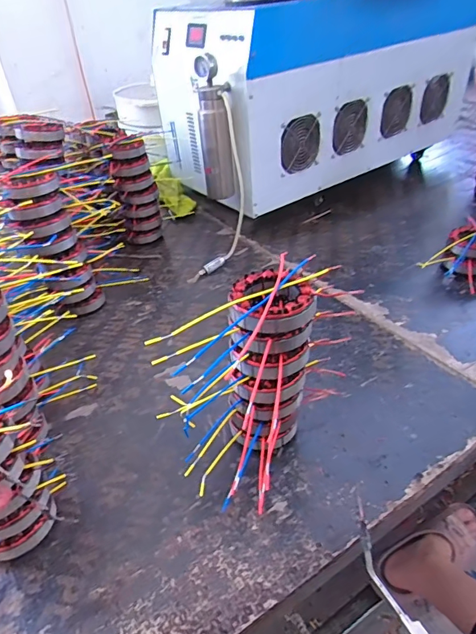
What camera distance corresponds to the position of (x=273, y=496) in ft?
1.650

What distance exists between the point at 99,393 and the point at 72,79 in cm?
110.8

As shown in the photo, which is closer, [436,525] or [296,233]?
[436,525]

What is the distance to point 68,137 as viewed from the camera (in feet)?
3.142

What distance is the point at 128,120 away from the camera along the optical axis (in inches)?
50.11

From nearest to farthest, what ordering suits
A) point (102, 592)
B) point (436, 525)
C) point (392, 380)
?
point (102, 592)
point (392, 380)
point (436, 525)

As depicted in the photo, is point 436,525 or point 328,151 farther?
point 328,151

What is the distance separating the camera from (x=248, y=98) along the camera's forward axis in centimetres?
85.8

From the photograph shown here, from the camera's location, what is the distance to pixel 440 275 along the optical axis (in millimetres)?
832

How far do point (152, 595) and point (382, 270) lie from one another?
677 mm

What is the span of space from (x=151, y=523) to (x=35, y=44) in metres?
1.349

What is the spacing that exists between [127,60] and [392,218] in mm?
1095

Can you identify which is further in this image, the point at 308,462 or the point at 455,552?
the point at 455,552

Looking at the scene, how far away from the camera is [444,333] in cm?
70.3

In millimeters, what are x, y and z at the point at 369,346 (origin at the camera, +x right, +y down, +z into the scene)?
(203, 47, 689)

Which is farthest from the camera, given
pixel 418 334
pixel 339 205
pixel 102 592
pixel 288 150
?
pixel 339 205

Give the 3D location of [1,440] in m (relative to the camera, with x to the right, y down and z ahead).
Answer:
(-0.217, 0.114, 0.396)

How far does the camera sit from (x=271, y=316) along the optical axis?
0.421 meters

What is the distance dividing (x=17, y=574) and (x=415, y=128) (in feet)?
4.114

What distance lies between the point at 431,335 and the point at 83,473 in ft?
1.793

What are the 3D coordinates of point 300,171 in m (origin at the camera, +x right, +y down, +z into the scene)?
(0.139, -0.323, 1.009)

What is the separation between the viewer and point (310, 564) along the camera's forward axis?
0.439 m

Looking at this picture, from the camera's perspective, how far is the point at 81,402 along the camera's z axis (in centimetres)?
64.1
